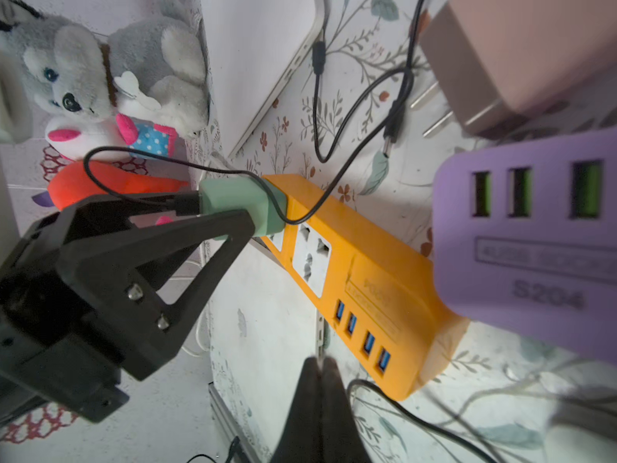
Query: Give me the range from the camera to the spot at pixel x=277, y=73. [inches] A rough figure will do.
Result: approx. 8 inches
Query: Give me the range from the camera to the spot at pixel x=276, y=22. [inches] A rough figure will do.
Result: approx. 7 inches
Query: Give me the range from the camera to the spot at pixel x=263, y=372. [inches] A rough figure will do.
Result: approx. 11 inches
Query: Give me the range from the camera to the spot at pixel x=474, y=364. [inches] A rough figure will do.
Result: approx. 4 inches
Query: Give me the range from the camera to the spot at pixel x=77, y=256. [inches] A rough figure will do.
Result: approx. 4 inches
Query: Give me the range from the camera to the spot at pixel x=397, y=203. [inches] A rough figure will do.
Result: approx. 5 inches
